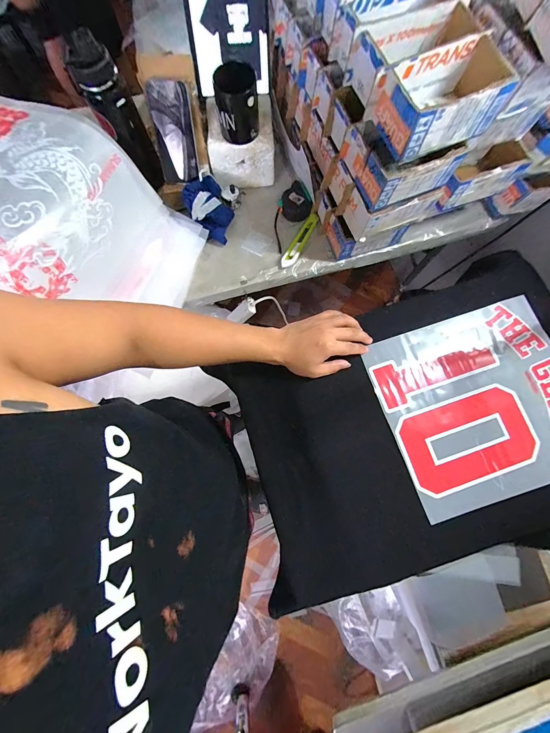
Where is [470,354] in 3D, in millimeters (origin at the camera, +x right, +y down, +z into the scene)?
(336, -21, 511)

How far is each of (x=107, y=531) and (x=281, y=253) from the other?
65.2cm

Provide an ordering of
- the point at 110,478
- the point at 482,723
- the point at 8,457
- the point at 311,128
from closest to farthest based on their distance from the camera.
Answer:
the point at 8,457
the point at 110,478
the point at 482,723
the point at 311,128

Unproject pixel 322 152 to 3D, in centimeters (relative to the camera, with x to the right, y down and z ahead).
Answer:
(10.1, -45.4, 62.9)

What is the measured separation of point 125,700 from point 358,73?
0.769 m

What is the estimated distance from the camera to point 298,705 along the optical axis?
119.9 centimetres

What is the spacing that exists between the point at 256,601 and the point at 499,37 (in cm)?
173.7

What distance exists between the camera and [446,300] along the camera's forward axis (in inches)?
20.99

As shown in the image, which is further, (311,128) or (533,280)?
(311,128)

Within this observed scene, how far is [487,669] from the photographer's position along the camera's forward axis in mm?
438

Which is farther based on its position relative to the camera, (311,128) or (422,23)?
(311,128)

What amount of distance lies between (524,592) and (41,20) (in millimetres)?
2619

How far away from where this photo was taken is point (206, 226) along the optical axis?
681 mm

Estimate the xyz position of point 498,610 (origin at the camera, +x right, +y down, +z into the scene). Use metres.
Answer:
(0.407, 0.444, 0.539)

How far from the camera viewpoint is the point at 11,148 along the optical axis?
48.4 centimetres

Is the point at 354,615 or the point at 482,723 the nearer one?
the point at 482,723

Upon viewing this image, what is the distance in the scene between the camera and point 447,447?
48.4cm

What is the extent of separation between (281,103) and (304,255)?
1.197ft

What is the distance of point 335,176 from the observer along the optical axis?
614 millimetres

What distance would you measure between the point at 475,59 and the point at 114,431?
0.701 metres

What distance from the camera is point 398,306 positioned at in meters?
0.540

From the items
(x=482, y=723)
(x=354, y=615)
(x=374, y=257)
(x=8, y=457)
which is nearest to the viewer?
(x=8, y=457)

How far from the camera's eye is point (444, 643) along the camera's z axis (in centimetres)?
51.9
